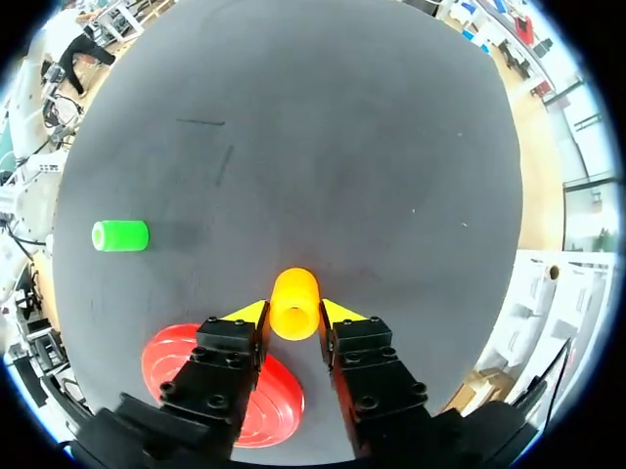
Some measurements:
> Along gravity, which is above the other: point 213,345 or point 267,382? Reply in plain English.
It's point 213,345.
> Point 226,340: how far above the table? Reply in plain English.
Its height is 7.1 cm.
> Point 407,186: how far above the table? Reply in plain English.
It's 0.0 cm up.
